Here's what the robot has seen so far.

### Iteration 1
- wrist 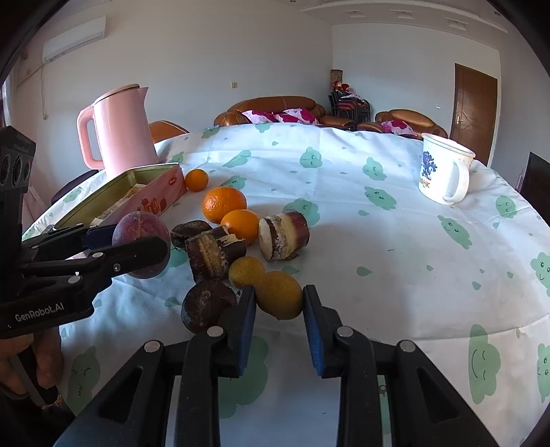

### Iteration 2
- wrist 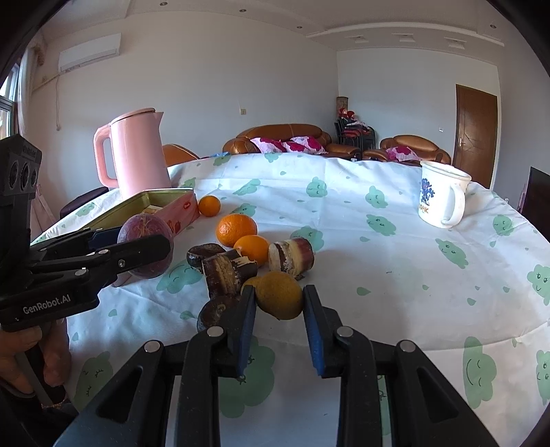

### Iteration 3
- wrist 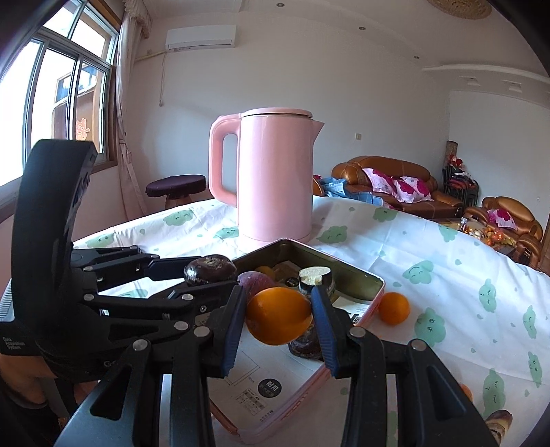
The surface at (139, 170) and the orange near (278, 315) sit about 258 centimeters from each other.
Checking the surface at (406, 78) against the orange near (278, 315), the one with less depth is the orange near (278, 315).
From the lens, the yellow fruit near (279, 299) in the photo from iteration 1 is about 11 centimeters away.
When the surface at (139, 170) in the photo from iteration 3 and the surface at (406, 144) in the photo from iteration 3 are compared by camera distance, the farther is the surface at (406, 144) in the photo from iteration 3.
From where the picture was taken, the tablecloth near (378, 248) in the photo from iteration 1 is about 19 centimeters away.
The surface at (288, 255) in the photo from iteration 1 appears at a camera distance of 18 centimeters.
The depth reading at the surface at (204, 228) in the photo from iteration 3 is 42 centimeters.
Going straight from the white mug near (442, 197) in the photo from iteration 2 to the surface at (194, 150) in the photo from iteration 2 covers 274 centimeters.
